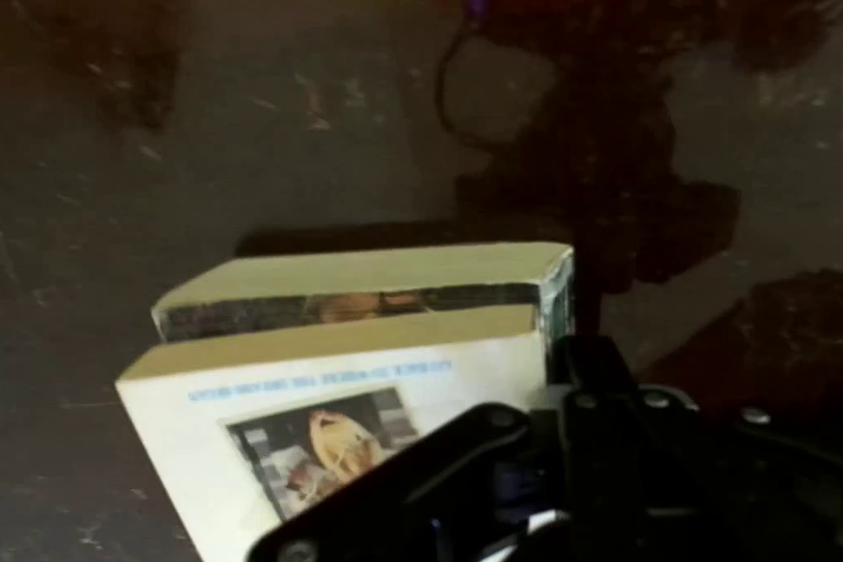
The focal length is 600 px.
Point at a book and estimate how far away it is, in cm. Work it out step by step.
Position in the image: (274, 410)
Edges: (165, 488), (512, 305)
Apparent span = √((512 - 165)² + (488 - 305)²) = 392 px
True span ≈ 10.7 cm
Distance from the camera = focal length · true span / apparent span = 600 · 10.7 / 392 = 16.4 cm
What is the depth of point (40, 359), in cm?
21.1
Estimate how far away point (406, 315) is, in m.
0.155
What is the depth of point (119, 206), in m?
0.181
